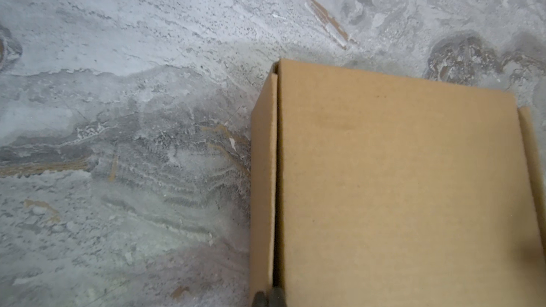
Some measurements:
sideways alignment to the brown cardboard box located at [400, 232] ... 6 centimeters right
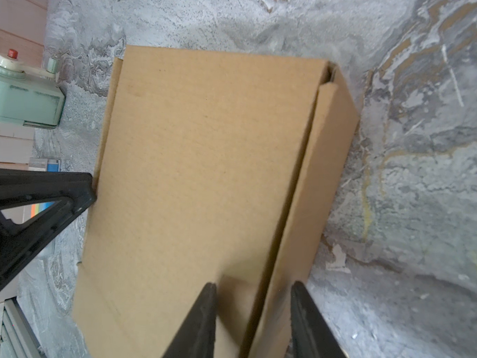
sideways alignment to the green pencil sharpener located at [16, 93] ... 32 centimeters left
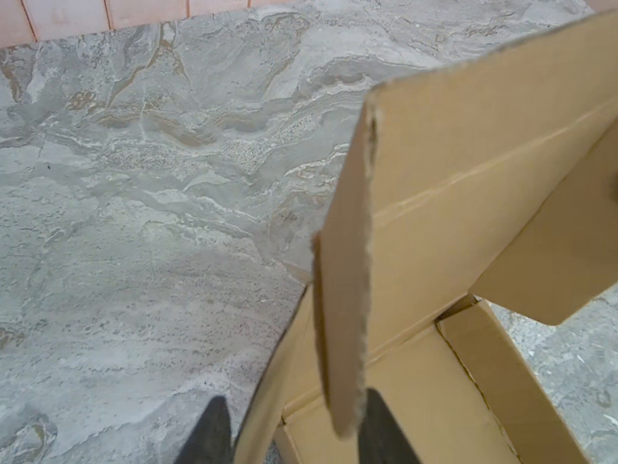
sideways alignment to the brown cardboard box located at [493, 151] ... 6 centimeters right
